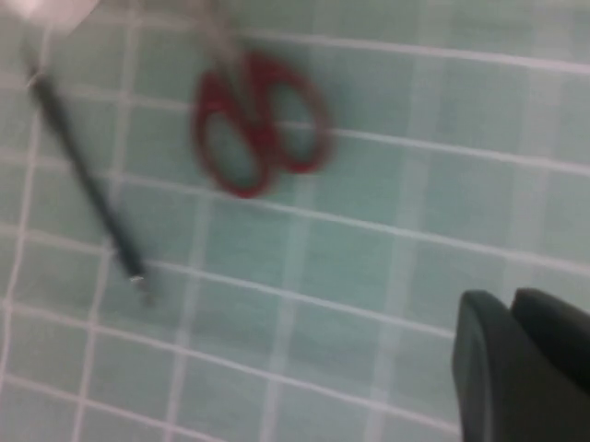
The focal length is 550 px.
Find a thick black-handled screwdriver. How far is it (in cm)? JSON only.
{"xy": [41, 87], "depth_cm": 28.7}
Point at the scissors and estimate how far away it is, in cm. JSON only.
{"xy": [234, 91], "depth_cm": 26.3}
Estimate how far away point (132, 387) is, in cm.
28.1
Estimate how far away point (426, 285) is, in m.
0.25
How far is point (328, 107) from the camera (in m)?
0.26
